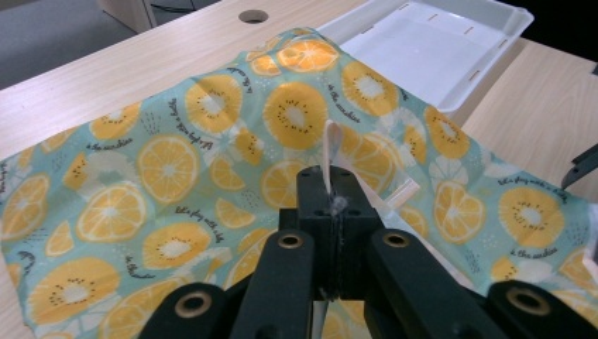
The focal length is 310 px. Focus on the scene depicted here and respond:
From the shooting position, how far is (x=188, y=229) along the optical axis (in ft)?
0.791

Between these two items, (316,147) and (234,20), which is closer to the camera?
(316,147)

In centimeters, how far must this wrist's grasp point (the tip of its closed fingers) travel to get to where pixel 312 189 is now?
1.2

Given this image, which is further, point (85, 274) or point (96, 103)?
point (96, 103)

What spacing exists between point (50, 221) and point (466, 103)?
45.7 centimetres

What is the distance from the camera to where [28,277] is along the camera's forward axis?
22.0 cm

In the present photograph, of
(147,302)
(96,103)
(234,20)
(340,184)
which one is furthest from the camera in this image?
(234,20)

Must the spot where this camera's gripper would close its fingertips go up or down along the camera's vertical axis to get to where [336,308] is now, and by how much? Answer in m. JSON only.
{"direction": "down", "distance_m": 0.088}

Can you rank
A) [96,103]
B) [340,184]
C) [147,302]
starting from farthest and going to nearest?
[96,103], [147,302], [340,184]

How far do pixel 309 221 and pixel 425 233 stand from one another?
16.3 cm

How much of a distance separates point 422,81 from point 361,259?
0.399 meters

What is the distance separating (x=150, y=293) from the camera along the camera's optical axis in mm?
219

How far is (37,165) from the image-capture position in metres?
0.246

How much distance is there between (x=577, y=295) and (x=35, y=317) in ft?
1.226

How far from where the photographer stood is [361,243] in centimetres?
8.3

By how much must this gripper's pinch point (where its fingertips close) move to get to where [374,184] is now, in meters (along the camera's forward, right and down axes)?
(0.106, 0.044, 0.003)

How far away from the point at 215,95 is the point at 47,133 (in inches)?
8.80

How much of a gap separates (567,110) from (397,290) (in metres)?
0.485

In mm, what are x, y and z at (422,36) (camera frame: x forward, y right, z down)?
(503, 203, -221)

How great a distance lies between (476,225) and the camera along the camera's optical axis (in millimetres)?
230

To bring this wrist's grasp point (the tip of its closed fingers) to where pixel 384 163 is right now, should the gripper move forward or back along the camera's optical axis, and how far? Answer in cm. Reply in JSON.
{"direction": "forward", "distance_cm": 10.6}

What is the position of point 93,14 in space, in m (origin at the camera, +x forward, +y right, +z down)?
(1.703, -1.152, -0.869)

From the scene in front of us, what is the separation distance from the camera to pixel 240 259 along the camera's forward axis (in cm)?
23.2

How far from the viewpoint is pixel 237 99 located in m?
0.238

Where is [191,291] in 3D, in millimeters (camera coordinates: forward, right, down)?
(61, -22, 24)

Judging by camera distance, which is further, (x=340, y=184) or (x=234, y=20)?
(x=234, y=20)

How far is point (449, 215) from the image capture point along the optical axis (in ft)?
0.752
